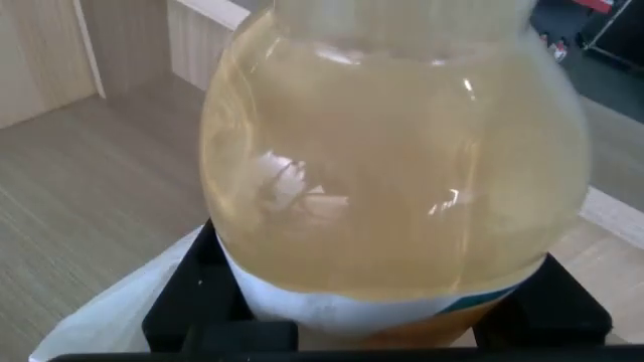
[request] Please compare point column 194, row 202 and point column 46, row 265 and say which is nearer to the camera. Return JSON.
[reply] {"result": "point column 46, row 265"}
[request] Is the camera more than 300 millimetres away from point column 49, row 239? Return JSON.
[reply] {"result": true}
[request] depth of point column 84, row 316
In millimeters, please. Return JSON.
[reply] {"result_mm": 282}
[request] Point column 194, row 93 vs point column 152, row 156, which is nearer the lens? Return JSON.
[reply] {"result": "point column 152, row 156"}
[request] Give me the range from the camera to point column 65, row 95. In millimeters, please. Return JSON.
[reply] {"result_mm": 512}
[request] How much distance lies between point column 46, row 265 and point column 49, row 239, point to point? In millimeters, please. Return JSON.
[reply] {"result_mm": 35}
[request] Measure point column 194, row 93 to point column 152, row 156, straight line. In millimeters, please. Return JSON.
[reply] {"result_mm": 178}
